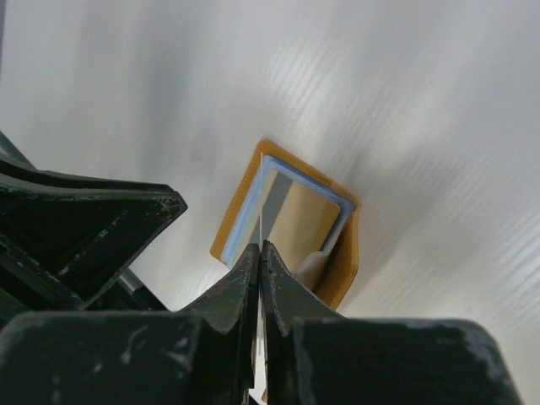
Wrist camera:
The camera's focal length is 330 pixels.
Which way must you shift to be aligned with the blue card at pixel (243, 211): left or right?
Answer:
Left, I think.
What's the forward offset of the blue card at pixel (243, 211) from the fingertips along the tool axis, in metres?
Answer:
Approx. 0.074 m.
